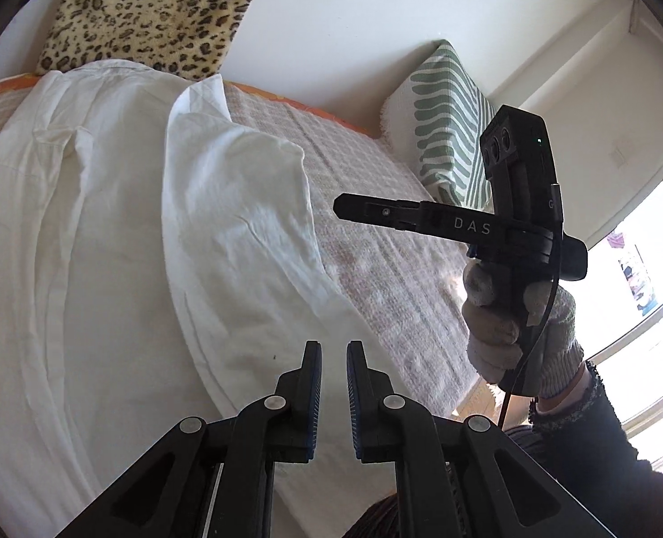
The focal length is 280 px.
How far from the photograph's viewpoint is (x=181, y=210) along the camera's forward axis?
17.9 cm

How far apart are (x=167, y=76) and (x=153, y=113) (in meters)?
0.121

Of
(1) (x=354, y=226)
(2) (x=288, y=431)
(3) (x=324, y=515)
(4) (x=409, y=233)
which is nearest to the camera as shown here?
(2) (x=288, y=431)

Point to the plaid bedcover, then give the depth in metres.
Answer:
[384,258], 0.323 metres

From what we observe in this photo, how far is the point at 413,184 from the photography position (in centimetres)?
59.5

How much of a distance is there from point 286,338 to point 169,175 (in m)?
0.160

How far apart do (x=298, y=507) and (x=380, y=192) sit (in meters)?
0.438

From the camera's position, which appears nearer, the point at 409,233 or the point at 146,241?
the point at 146,241

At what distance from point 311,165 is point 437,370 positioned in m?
0.301

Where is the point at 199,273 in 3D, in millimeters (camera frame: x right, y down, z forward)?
(-86, 2, 163)

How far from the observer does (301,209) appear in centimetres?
25.7

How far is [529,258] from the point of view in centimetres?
11.4

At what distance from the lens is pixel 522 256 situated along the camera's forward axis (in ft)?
0.376

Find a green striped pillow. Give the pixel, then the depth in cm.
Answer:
(446, 115), 61.4 cm

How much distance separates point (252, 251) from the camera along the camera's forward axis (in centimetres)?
20.0

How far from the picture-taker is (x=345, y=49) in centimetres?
51.4

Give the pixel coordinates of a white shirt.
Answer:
(92, 249)

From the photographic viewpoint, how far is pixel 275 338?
165 mm

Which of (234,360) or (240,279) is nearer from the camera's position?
(234,360)

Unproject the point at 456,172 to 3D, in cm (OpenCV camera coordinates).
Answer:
(34.8, -27.2, 67.6)
